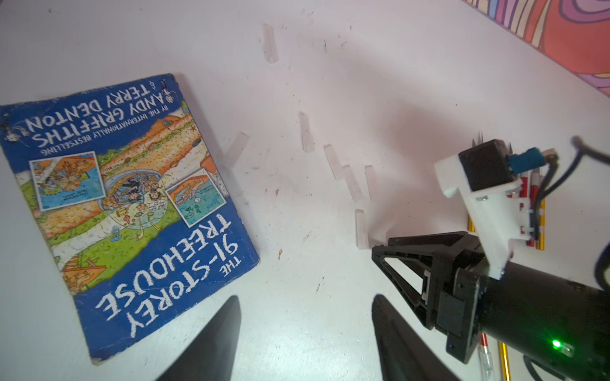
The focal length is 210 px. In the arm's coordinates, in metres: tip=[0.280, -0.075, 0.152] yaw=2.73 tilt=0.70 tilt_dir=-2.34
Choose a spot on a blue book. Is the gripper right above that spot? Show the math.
Blue book: pixel (132, 208)
Spot straight below the gripper: (268, 262)
Offset right in the picture ≈ -0.118 m
Offset up in the picture ≈ 0.049 m
Picture right, in the arm's axes = (cos(yaw), sin(yaw)) = (cos(2.73), sin(2.73)) = (-0.916, 0.400)
Picture up, in the arm's axes = (-sin(yaw), cos(yaw)) = (-0.400, -0.916)
Move = offset right × picture right + offset up × picture up = -0.118 × (-0.916, 0.400) + 0.049 × (-0.400, -0.916) = (0.088, -0.092) m
Target = tip + move = (0.280, -0.075) + (0.088, -0.092) = (0.368, -0.167) m
Distance to move = √(0.088² + (-0.092)²) = 0.127 m
Lined up (within 0.02 m)? 0.127 ≥ 0.02, so no
